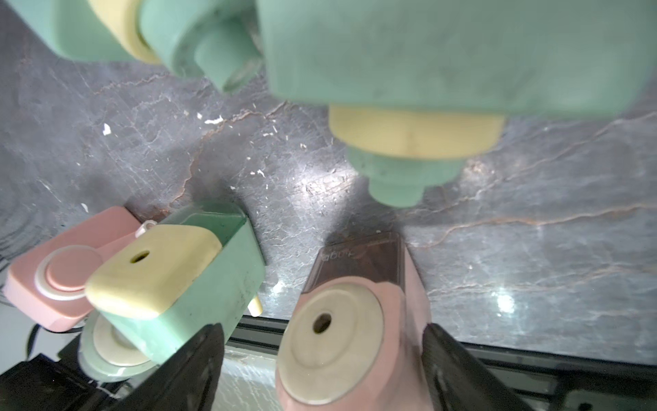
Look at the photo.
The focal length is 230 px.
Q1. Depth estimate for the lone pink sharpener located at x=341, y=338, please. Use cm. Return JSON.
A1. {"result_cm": 8.7}

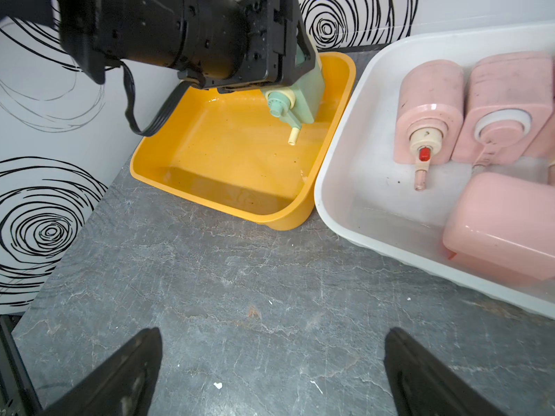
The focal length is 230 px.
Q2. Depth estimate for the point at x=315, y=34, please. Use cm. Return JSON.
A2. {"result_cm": 46.3}

